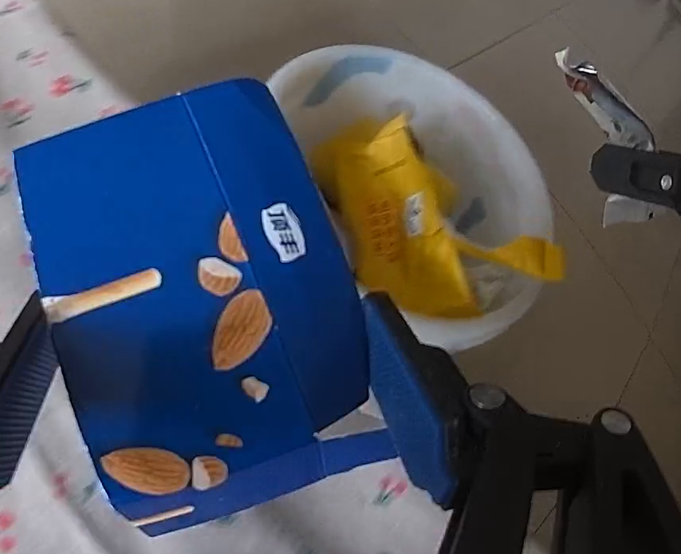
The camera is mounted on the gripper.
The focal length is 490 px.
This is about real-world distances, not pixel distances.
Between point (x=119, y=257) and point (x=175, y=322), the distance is 1.9 centimeters.
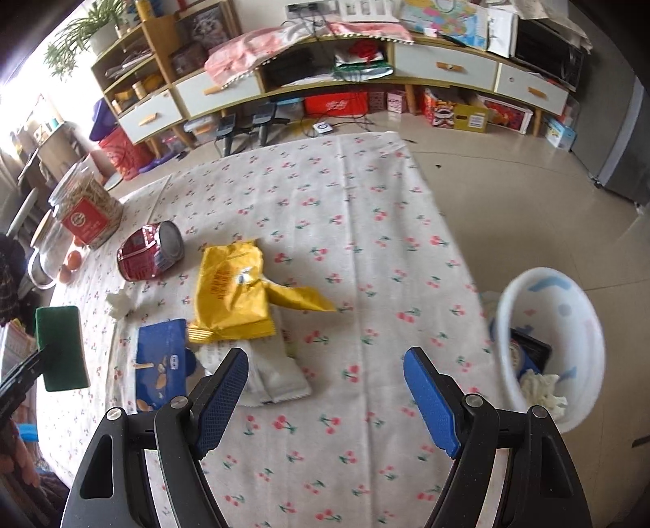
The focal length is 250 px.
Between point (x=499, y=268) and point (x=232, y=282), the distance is 62.6 centimeters.
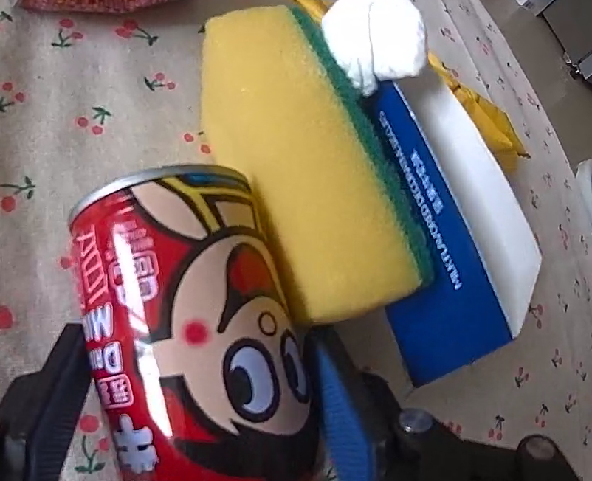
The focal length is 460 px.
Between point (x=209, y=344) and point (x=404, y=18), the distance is 9.3 centimeters.
